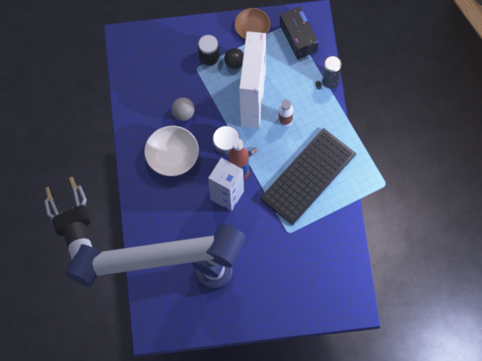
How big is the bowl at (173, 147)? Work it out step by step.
Physical size ≈ 15.7 cm
Edges: (153, 168), (189, 132)
Size in pixels = sqrt((189 - 153)^2 + (168 - 132)^2) = 51 px
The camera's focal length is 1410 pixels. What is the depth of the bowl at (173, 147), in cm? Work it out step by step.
Distance from the camera = focal length * physical size / size in pixels = 1410 * 15.7 / 51 = 434.1 cm
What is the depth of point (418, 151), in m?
5.143
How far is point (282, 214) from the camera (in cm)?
421.8
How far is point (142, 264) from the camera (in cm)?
386.4
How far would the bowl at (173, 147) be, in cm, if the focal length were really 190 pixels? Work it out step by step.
Distance from the camera = focal length * physical size / size in pixels = 190 * 15.7 / 51 = 58.5 cm
